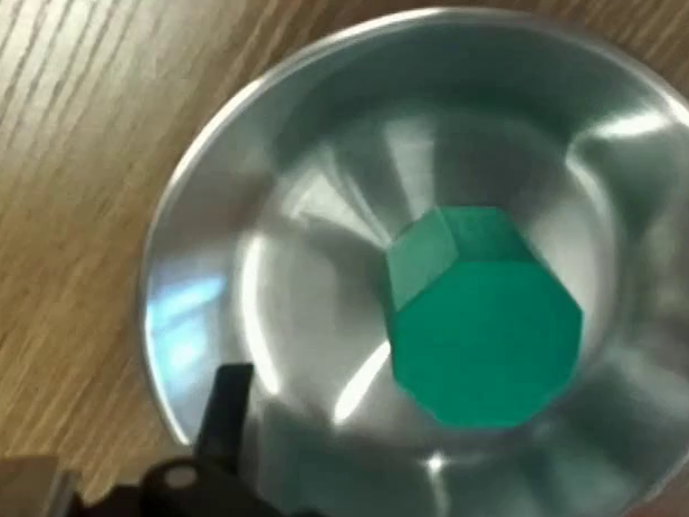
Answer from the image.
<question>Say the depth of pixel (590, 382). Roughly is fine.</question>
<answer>21 cm</answer>
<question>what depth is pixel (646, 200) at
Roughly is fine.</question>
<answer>19 cm</answer>
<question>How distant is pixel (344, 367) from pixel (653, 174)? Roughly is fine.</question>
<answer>9 cm</answer>
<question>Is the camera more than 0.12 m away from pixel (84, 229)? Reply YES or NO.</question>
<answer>YES</answer>
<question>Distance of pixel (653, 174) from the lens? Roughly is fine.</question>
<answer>19 cm</answer>
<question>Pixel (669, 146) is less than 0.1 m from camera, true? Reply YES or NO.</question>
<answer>NO</answer>
